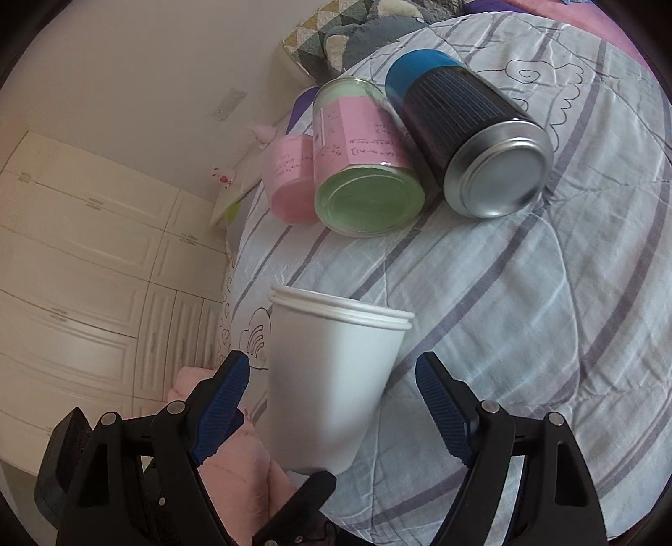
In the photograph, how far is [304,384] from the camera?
4.14 inches

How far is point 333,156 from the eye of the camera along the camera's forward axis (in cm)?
13.2

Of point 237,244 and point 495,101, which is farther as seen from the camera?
point 237,244

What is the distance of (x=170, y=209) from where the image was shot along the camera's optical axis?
1.648m

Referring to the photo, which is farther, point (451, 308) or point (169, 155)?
point (169, 155)

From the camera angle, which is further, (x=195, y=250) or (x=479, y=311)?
(x=195, y=250)

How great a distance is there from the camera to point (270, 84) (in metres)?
0.958

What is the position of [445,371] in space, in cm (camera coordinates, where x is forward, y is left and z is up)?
(9.3, -4.6, -3.3)

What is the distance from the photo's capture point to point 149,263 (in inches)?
58.63

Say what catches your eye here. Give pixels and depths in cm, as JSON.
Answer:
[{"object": "can", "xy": [471, 139], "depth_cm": 7.8}]

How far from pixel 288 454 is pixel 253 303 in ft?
0.604

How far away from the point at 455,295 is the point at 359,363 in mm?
64

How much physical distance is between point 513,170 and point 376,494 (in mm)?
183

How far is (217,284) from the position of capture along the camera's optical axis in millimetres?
1863

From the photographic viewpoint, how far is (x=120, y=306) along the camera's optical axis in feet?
4.244

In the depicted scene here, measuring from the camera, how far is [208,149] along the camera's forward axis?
136.5 cm

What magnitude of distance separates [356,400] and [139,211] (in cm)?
204.6

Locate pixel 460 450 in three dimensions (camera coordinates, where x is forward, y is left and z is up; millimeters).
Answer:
(64, -41, -52)
